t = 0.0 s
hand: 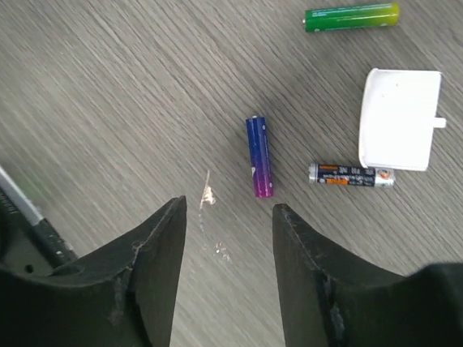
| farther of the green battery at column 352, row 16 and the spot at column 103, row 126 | The spot at column 103, row 126 |
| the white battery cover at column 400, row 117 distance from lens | 173 millimetres |
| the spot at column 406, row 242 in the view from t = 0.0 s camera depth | 185 millimetres |
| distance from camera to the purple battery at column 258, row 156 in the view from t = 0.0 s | 187 millimetres |
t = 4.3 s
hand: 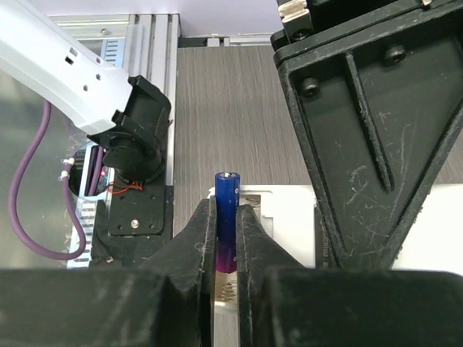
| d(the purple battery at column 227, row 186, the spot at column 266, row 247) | 45 millimetres |
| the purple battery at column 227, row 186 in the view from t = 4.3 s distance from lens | 135 millimetres |
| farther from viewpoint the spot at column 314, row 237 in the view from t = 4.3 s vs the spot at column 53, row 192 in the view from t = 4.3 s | The spot at column 53, row 192 in the view from t = 4.3 s |
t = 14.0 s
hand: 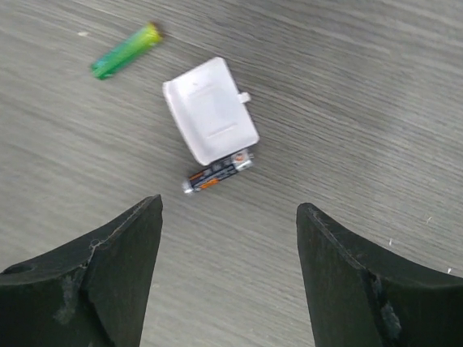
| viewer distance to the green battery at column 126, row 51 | 182 millimetres |
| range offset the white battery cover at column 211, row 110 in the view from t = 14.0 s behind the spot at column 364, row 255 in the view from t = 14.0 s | 101 millimetres |
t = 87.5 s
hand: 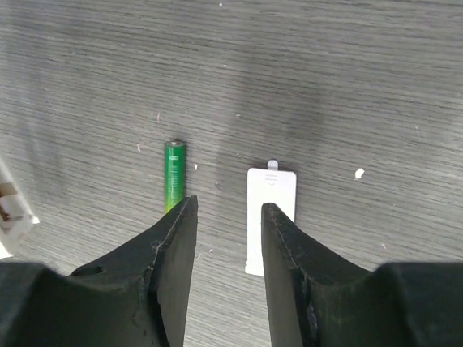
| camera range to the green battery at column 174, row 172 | 184 millimetres |
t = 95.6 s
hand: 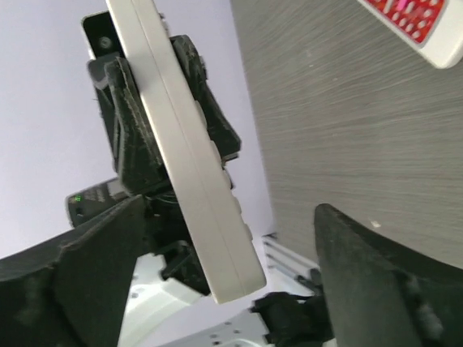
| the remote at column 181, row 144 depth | 131 millimetres |
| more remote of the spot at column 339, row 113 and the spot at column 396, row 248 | The spot at column 339, row 113 |
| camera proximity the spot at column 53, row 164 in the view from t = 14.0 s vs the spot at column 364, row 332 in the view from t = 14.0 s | The spot at column 364, row 332 in the view from t = 14.0 s |
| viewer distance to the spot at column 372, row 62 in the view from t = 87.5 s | 139 millimetres |
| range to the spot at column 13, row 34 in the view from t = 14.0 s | 202 millimetres |
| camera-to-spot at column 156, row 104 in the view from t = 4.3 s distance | 391 millimetres |
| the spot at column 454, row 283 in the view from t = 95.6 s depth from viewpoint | 63 millimetres |
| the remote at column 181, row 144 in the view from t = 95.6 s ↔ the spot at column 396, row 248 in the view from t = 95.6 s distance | 80 millimetres |
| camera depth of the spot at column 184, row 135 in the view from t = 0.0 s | 202 millimetres |
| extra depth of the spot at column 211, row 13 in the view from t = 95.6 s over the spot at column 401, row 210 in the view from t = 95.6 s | 374 millimetres |
